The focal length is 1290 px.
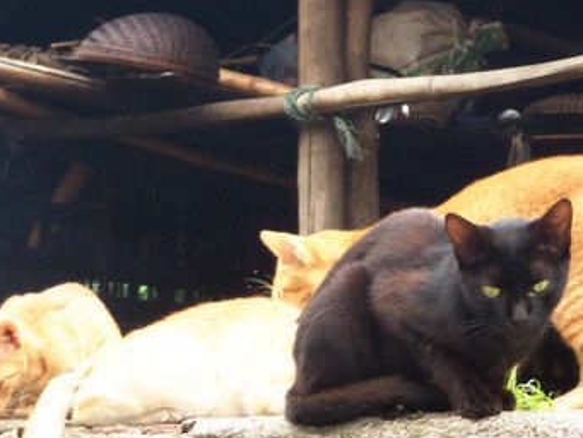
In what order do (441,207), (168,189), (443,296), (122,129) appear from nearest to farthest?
1. (443,296)
2. (441,207)
3. (122,129)
4. (168,189)

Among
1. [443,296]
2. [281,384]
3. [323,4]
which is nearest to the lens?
[443,296]

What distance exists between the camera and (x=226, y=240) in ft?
29.1

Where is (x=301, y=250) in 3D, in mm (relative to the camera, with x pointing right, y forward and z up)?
(40, 4876, -119)

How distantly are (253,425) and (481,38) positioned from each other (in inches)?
138

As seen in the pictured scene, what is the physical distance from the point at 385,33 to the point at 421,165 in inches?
62.8

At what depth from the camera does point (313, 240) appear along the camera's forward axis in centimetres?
494

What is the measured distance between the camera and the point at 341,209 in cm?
586

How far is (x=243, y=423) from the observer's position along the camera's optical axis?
3303mm

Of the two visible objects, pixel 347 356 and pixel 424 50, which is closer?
pixel 347 356

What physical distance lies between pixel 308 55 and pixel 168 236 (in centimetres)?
315

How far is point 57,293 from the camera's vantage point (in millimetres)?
5237

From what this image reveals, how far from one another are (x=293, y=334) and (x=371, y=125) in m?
1.90

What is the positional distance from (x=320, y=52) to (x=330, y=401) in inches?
119

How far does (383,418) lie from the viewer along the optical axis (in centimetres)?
308

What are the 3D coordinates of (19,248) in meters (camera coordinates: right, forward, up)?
(-1.81, 8.72, -0.20)

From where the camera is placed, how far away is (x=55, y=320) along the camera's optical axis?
16.4 feet

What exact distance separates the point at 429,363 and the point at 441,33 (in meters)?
3.54

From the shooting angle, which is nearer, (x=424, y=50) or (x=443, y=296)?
(x=443, y=296)

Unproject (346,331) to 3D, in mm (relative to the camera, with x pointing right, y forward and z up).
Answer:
(138, 3249, -281)

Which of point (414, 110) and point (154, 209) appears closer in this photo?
point (414, 110)

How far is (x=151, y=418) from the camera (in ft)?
13.3

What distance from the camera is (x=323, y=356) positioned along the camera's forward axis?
3.24 meters
